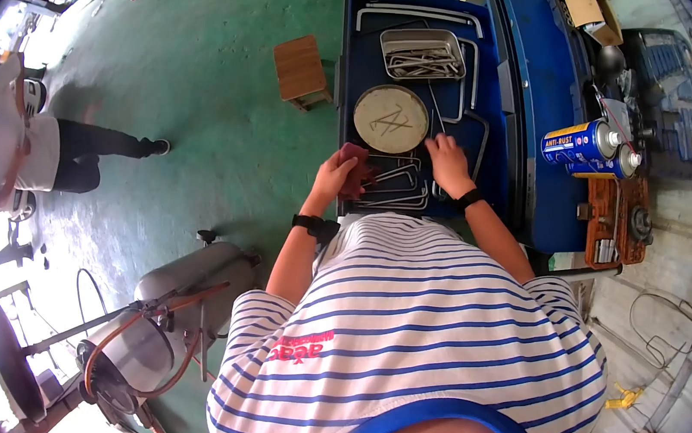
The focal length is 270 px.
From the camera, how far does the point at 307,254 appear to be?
1.467 ft

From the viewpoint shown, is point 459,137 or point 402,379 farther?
point 459,137

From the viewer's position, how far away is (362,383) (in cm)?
15.5

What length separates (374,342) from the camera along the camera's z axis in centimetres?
18.3

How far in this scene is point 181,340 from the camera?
0.753 meters

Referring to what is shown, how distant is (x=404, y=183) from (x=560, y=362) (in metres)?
0.504

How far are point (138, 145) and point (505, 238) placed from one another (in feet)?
6.445

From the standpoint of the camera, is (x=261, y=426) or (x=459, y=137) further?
(x=459, y=137)

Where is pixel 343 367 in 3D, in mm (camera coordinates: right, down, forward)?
(-2, 108, 168)

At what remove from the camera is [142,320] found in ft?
1.902

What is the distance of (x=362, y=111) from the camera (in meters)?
0.591

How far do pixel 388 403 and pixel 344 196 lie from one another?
414 millimetres

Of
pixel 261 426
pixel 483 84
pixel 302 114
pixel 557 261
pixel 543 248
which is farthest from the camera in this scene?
pixel 302 114

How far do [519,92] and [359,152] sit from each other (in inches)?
14.92

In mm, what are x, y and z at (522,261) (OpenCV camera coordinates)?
(293, 73, 364)

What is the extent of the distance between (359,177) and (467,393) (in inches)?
17.58

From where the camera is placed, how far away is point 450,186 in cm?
48.0

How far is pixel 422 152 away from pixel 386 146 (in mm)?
86

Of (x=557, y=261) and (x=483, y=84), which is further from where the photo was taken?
(x=557, y=261)

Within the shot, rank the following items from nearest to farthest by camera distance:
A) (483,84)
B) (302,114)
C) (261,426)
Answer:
(261,426)
(483,84)
(302,114)

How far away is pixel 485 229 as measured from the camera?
40.5 centimetres

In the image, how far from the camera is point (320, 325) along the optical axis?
206mm

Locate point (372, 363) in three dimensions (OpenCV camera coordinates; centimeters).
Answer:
(1.9, 10.4, 16.7)
